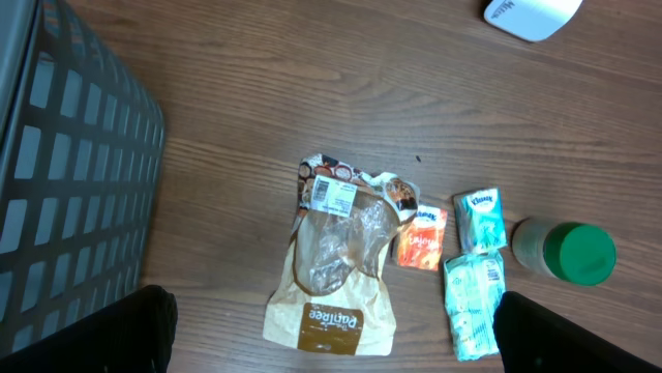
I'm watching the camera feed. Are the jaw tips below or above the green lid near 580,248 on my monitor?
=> Below
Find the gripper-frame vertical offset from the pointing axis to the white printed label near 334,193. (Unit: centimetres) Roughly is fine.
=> Down by 10 centimetres
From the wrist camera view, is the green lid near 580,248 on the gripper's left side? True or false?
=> False
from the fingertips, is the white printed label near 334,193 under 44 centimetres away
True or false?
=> True
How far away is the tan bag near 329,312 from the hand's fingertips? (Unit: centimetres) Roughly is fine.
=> 30 centimetres
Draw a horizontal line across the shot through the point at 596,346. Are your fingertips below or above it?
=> Above
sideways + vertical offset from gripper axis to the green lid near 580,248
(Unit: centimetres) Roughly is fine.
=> Right by 26 centimetres; down by 14 centimetres
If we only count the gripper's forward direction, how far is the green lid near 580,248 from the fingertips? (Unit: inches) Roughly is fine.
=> 9 inches
